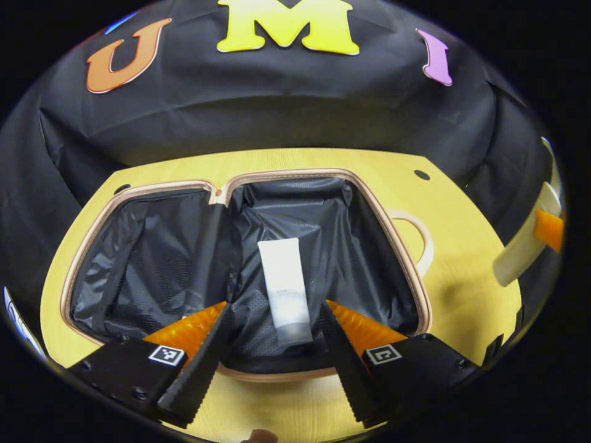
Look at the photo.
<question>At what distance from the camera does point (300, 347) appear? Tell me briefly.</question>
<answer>Relative to the camera, point (300, 347) sits at a depth of 16 cm.</answer>
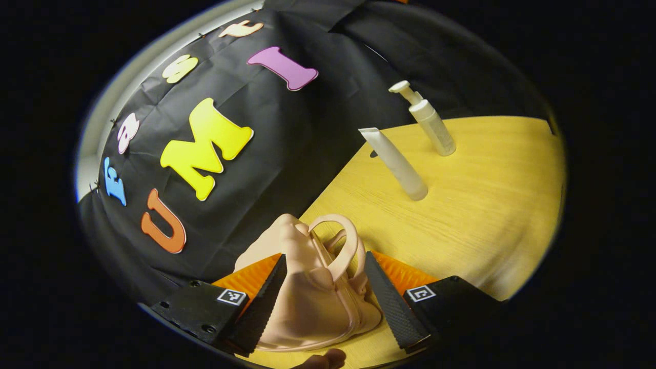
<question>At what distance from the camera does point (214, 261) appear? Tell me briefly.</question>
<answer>Relative to the camera, point (214, 261) sits at a depth of 49 cm.</answer>
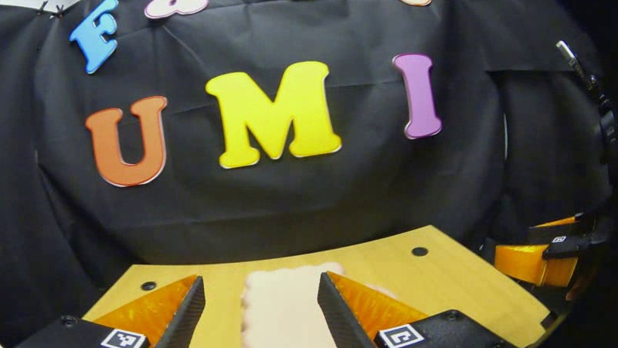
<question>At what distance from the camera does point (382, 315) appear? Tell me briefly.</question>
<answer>Relative to the camera, point (382, 315) sits at a depth of 9 cm.</answer>
